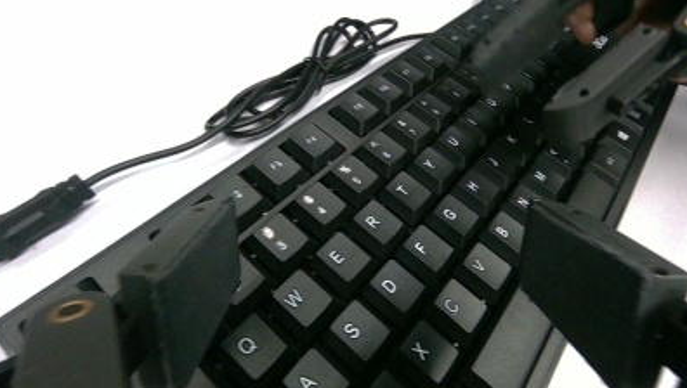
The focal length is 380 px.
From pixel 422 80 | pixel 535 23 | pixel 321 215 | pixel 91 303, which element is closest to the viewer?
pixel 91 303

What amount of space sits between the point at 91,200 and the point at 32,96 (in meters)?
0.069

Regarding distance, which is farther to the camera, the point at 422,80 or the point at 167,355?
the point at 422,80

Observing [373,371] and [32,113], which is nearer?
[373,371]

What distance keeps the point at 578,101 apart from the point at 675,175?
0.432 ft

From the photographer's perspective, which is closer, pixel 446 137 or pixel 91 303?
pixel 91 303

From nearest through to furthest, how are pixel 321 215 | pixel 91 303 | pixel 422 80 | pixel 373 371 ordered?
pixel 91 303 < pixel 373 371 < pixel 321 215 < pixel 422 80

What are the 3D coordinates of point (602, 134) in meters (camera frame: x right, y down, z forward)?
(0.130, -0.030, 0.186)

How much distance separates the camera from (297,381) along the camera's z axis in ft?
0.331

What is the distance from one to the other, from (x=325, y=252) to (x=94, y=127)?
12.1 cm

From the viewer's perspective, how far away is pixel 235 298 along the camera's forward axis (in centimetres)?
11.0

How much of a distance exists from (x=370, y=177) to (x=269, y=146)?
0.041 meters

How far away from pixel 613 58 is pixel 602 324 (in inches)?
4.07

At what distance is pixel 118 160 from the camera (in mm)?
156

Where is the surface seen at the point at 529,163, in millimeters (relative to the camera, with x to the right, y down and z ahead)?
(84, -14, 168)

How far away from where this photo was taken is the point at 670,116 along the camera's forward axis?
23.1 cm

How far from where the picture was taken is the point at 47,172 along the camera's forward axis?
148mm

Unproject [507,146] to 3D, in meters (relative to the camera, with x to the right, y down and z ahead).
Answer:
(0.073, -0.021, 0.167)

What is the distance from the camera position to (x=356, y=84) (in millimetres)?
178

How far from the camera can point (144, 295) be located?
0.206ft

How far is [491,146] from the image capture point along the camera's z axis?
16.5 centimetres

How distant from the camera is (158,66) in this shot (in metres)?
0.193

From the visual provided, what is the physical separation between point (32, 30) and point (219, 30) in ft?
0.305
